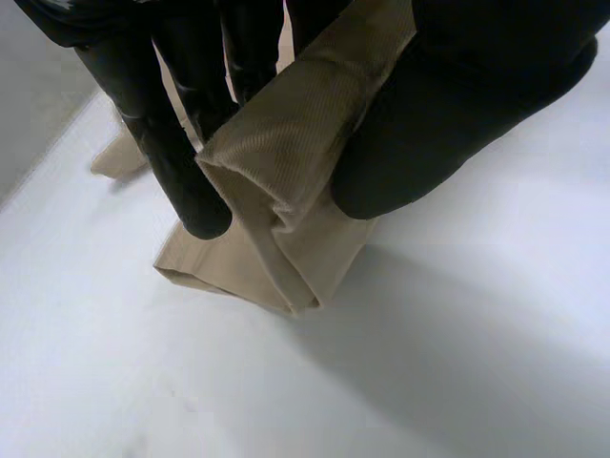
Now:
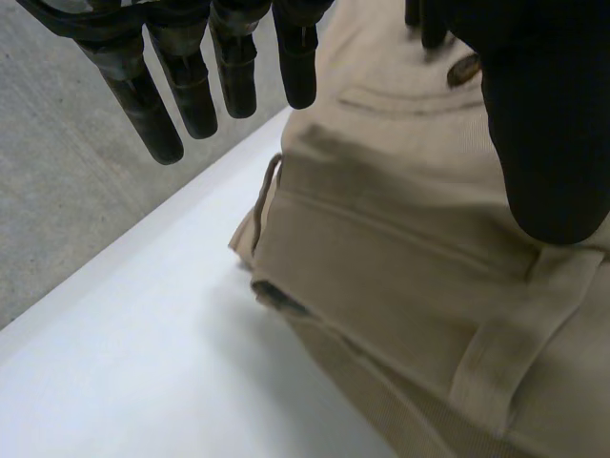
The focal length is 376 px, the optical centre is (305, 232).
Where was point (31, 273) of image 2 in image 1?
[23, 140]
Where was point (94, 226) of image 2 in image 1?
[65, 91]
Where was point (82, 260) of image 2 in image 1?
[64, 125]
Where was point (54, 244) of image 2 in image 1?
[34, 112]
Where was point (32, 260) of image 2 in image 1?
[19, 128]
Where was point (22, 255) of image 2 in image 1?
[8, 124]
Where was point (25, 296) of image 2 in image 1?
[25, 161]
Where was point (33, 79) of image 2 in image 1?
out of view
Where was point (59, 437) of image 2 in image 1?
[136, 211]
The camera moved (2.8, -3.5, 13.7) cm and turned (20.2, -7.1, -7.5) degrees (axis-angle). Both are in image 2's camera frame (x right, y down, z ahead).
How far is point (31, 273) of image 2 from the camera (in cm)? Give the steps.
In image 1: (23, 140)
Lens distortion: small
With the camera's turn undone = (23, 140) rotated by (-20.2, 7.1, 7.5) degrees = (103, 247)
Parallax in x = 103 - 31 = 72 px
Pixels from centre = 103 - 305 = -202 px
Depth = (focal length * move right - pixels from centre * move ahead) / parallax = (376 * 2.8 - (-202) * 13.7) / 72 = (1052.8 - (-2767.4)) / 72 = 3820.2 / 72 = 53.1 cm
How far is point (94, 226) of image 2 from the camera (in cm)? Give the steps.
In image 1: (65, 91)
Lens distortion: small
With the camera's turn undone = (65, 91) rotated by (-20.2, 7.1, 7.5) degrees = (150, 211)
Parallax in x = 150 - 94 = 56 px
Pixels from centre = 150 - 305 = -155 px
Depth = (focal length * move right - pixels from centre * move ahead) / parallax = (376 * 2.8 - (-155) * 13.7) / 56 = (1052.8 - (-2123.5)) / 56 = 3176.3 / 56 = 56.7 cm
